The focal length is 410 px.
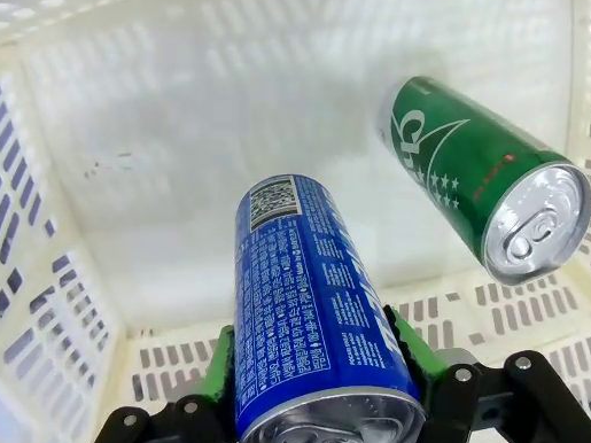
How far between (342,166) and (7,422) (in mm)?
236

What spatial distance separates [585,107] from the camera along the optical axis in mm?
234

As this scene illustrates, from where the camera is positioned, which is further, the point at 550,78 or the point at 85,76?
the point at 550,78

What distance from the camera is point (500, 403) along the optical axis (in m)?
0.093

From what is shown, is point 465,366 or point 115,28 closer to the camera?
point 465,366

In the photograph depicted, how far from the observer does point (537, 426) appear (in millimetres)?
82

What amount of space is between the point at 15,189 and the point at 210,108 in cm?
12.1

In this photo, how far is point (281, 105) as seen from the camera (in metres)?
0.232

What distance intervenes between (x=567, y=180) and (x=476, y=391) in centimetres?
8.4

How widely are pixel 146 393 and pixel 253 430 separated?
0.664 feet

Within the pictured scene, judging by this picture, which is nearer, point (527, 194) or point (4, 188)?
point (527, 194)

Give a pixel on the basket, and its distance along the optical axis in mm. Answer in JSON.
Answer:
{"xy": [148, 107], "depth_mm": 223}

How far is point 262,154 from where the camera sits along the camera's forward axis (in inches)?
9.73

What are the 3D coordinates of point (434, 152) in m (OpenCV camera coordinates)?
(0.060, -0.030, 0.171)

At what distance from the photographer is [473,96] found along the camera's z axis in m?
0.239

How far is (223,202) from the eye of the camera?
26.0cm

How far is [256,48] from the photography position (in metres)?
0.214

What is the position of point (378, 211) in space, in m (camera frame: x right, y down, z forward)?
(0.056, -0.007, 0.276)
